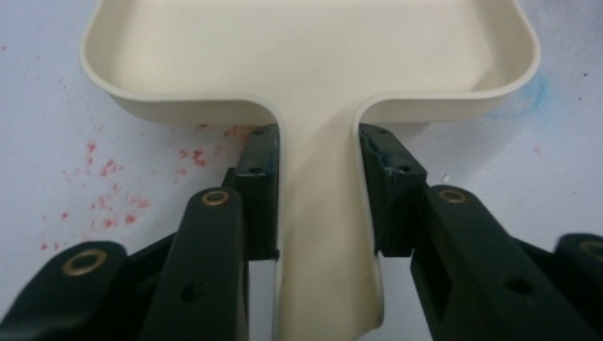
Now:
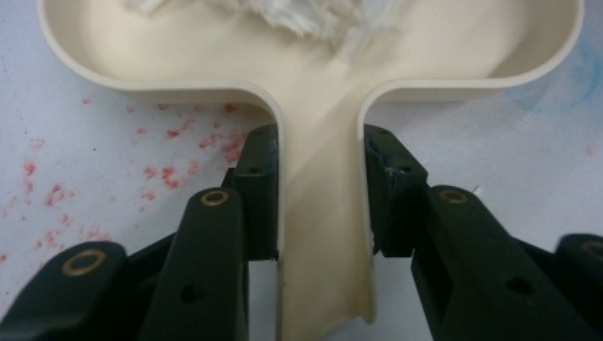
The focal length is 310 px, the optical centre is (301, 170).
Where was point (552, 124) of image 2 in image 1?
[507, 127]
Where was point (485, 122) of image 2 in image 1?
[453, 124]
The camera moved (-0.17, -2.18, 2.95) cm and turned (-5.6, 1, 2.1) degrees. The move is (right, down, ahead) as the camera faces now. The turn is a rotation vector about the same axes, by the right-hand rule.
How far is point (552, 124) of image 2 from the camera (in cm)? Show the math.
Match in image 1: (507, 127)
Lens distortion: small
Corrected for the turn = (507, 127) rotated by (5.6, -1, -2.1) degrees = (501, 89)
Disparity in x = 501 - 552 = -51 px
Pixels from centre = 501 - 301 = 200 px
Depth = (focal length * move right - pixels from centre * move ahead) / disparity = (310 * (-0.17) - 200 * 2.95) / (-51) = (-52.7 - 590) / (-51) = -642.7 / (-51) = 12.6 cm
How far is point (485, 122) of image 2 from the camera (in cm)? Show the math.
Match in image 1: (453, 124)
Lens distortion: small
Corrected for the turn = (453, 124) rotated by (5.6, -1, -2.1) degrees = (447, 87)
Disparity in x = 447 - 485 = -38 px
Pixels from centre = 447 - 301 = 146 px
Depth = (focal length * move right - pixels from centre * move ahead) / disparity = (310 * (-0.17) - 146 * 2.95) / (-38) = (-52.7 - 430.7) / (-38) = -483.4 / (-38) = 12.7 cm
